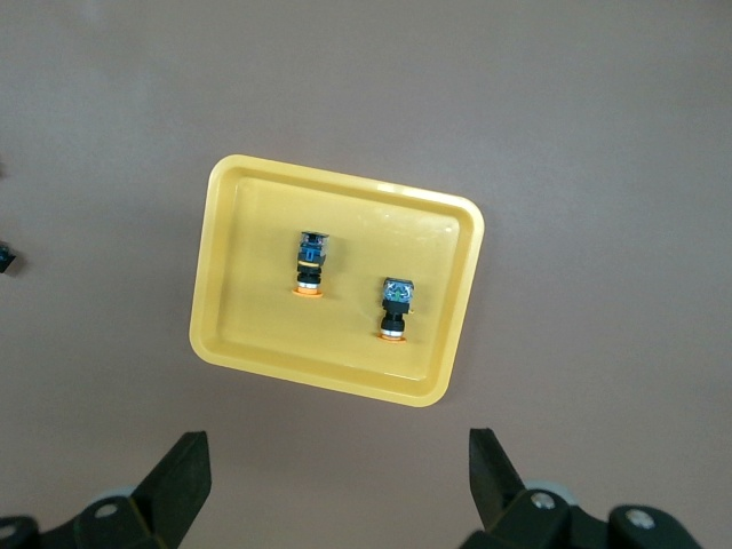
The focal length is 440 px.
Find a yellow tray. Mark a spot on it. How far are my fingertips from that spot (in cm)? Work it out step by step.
Where the fingertips would meet: at (339, 437), depth ≈ 16.4 cm
Yellow tray: at (390, 229), depth ≈ 54.9 cm
Forward = object depth - fingertip depth = 54.9 - 16.4 = 38.5 cm
Right of the fingertips ≈ 3.8 cm
Down from the fingertips ≈ -11.8 cm
Straight-line distance = √(forward² + right² + down²) = √(38.5² + 3.8² + (-11.8)²) = 40.4 cm
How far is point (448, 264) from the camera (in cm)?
55.0
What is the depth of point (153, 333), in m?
0.59
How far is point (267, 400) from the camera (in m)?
0.59
